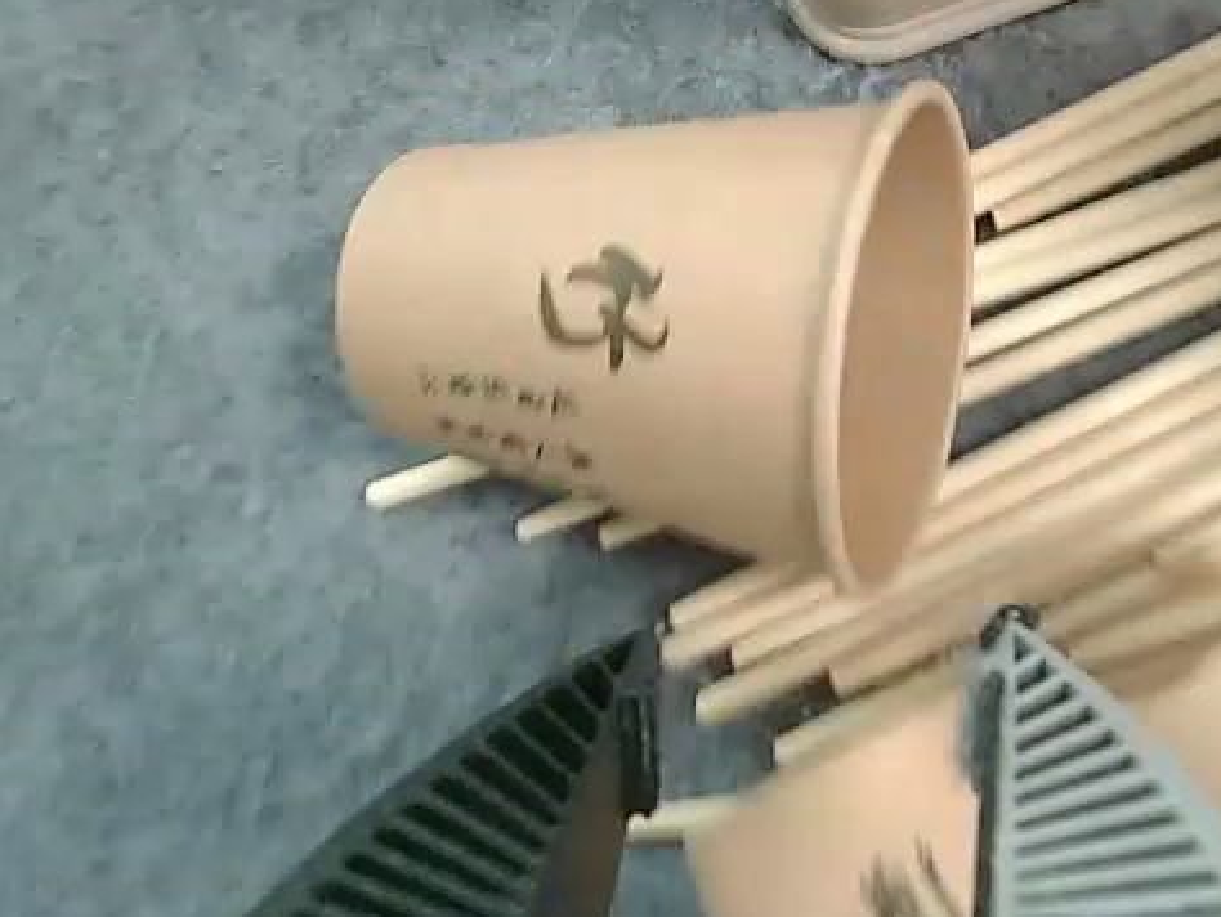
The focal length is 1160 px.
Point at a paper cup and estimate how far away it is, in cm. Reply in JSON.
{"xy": [691, 325], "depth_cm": 15.4}
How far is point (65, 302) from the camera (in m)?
0.262
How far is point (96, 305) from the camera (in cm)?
26.0
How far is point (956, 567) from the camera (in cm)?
20.9
